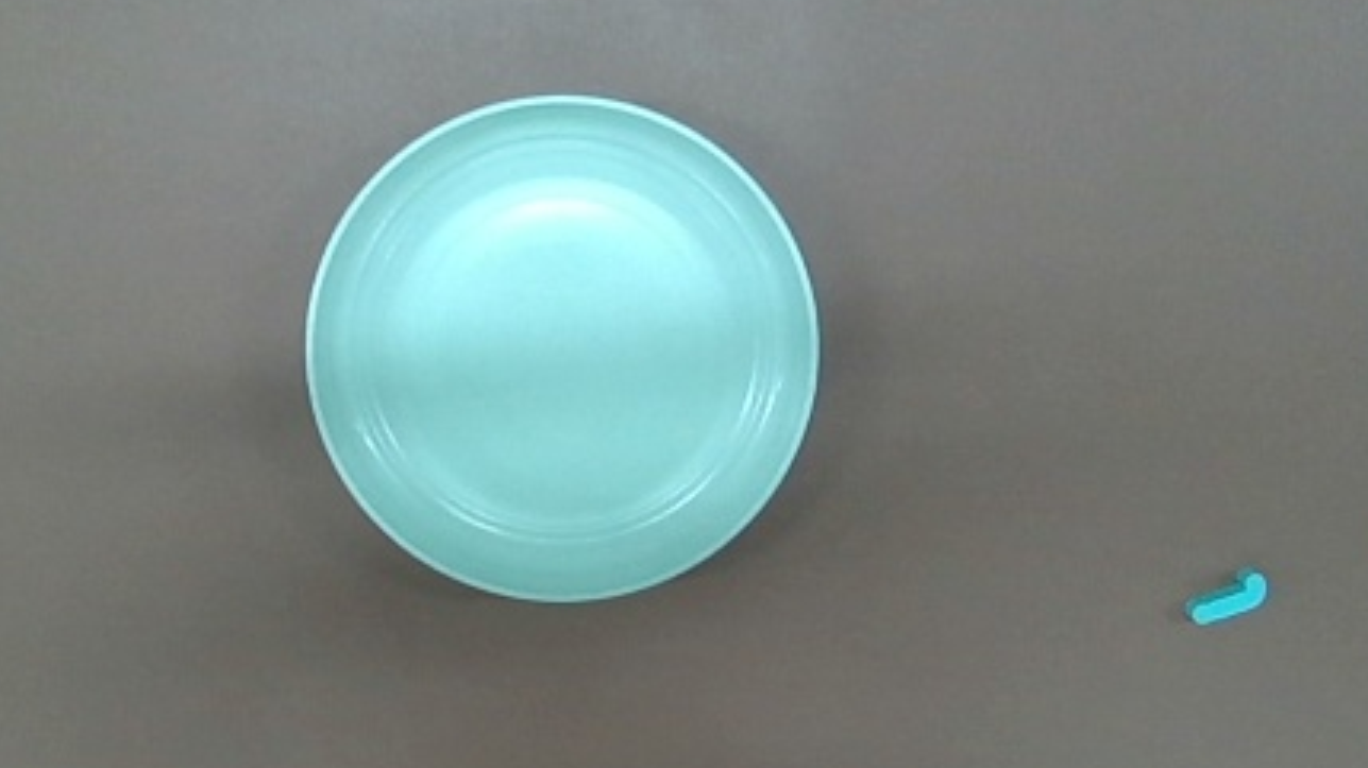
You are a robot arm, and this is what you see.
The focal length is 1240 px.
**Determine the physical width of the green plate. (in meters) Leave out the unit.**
0.198

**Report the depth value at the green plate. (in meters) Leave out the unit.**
0.493

